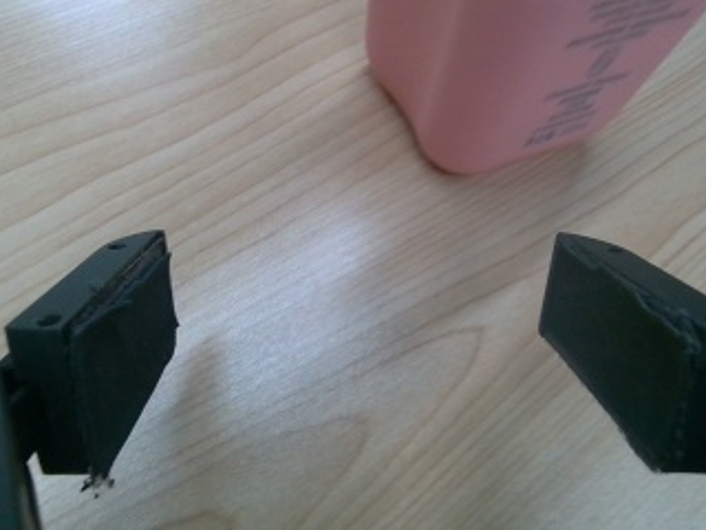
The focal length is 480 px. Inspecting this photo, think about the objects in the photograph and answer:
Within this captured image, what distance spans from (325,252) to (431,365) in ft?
0.14

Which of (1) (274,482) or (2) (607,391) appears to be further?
(1) (274,482)

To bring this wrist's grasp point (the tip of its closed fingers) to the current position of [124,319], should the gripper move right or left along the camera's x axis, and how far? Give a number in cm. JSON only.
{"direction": "left", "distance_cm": 3.7}

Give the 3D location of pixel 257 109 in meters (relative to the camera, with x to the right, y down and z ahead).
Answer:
(-0.032, -0.051, 0.156)

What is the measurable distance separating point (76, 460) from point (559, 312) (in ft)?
0.29

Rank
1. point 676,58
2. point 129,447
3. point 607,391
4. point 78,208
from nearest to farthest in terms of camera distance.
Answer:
point 607,391
point 129,447
point 78,208
point 676,58

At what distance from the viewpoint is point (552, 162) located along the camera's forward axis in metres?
0.16

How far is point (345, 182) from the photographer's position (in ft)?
0.48

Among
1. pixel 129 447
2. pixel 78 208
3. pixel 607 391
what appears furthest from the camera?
pixel 78 208

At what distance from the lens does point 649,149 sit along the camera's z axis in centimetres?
16.6

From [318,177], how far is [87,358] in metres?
0.09

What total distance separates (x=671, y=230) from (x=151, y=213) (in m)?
0.16

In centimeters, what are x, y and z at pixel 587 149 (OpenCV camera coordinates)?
(7.8, -3.9, 16.3)

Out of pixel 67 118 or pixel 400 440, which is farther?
pixel 67 118

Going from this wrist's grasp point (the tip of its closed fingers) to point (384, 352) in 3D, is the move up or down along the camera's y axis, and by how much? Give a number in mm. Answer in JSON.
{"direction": "down", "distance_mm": 27}

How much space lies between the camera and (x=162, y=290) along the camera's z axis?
91 millimetres

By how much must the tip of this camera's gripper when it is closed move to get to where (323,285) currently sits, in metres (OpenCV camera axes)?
(-0.007, 0.010, 0.023)

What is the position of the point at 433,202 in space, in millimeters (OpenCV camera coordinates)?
(24, -19, 147)

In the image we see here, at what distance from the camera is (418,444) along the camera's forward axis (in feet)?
0.38

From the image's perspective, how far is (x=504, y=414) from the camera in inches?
4.74

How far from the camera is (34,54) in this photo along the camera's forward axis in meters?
0.16

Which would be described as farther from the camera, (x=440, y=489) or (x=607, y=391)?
(x=440, y=489)

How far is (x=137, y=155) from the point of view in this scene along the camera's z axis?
5.63 inches

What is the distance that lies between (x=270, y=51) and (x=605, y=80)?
0.352ft

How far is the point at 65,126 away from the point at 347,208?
92 mm

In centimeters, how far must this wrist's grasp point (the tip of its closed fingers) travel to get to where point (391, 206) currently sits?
4.1

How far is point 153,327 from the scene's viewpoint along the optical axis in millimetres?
87
